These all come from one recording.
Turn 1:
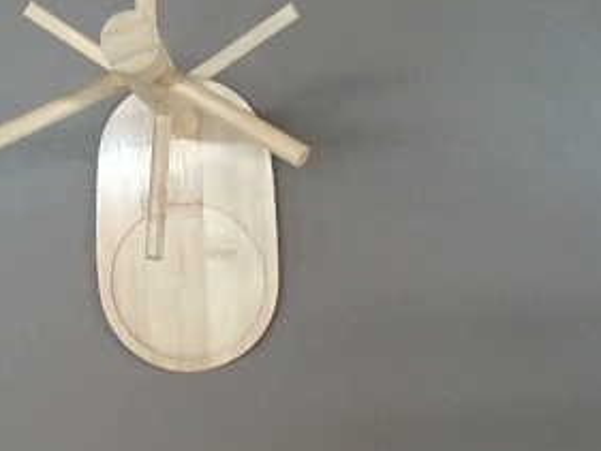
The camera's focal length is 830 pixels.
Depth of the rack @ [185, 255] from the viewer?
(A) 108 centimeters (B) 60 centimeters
B
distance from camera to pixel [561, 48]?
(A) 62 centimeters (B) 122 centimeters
A
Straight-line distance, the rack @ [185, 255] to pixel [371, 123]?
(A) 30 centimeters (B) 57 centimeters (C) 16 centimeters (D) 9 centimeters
C
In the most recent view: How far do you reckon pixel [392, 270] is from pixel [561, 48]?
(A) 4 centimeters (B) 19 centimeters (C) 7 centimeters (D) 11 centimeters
B
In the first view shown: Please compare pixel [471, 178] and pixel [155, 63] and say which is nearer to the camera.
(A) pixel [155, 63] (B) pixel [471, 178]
A
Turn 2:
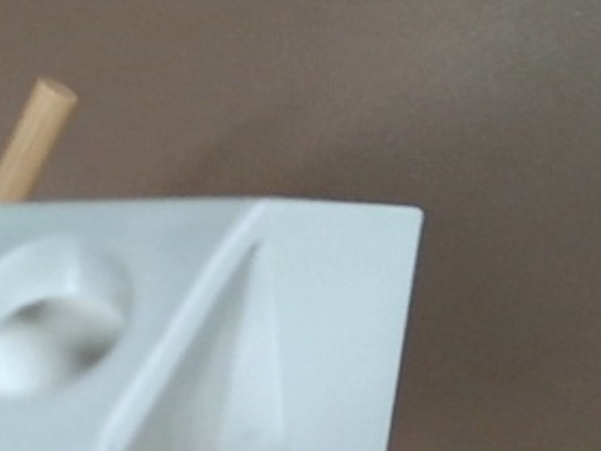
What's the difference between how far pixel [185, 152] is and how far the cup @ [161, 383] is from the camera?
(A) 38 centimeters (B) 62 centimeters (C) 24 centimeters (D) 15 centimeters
C
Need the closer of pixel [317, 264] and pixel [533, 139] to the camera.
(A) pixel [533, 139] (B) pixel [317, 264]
B
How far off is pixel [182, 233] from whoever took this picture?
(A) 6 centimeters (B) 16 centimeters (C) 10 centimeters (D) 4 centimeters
C
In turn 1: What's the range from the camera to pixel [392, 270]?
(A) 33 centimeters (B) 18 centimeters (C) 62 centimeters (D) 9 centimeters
C
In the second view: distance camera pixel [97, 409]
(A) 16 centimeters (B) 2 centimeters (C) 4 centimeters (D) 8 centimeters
D
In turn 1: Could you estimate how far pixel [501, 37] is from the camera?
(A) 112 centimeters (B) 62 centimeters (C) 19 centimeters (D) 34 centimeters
B
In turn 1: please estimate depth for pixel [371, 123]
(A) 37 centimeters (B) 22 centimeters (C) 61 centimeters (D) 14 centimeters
C
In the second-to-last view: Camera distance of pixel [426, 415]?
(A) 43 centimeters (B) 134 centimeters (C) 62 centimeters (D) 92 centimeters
C
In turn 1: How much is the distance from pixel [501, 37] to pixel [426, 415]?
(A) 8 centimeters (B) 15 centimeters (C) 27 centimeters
C
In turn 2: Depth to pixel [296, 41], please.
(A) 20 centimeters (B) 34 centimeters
B
